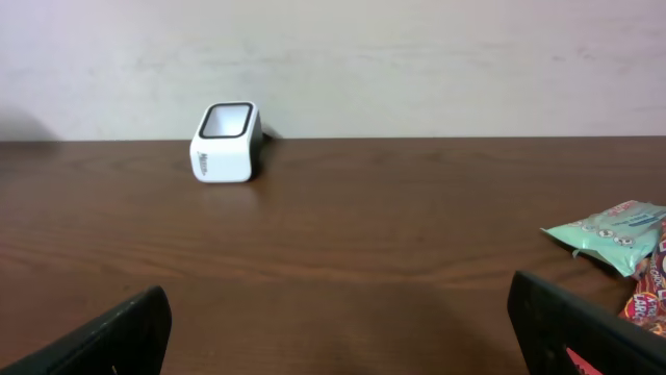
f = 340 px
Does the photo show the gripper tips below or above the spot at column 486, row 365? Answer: Above.
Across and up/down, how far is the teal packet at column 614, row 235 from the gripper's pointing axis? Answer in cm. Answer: 26.6 to the right, then 10.2 down
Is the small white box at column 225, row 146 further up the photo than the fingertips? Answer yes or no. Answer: Yes.
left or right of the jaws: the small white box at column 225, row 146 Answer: left
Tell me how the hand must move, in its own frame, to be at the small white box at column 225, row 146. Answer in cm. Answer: 15.0 to the left, then 7.5 down, then 38.3 forward
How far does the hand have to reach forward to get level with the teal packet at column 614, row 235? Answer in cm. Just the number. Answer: 19.6
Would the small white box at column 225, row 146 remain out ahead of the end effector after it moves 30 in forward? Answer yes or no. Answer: No.
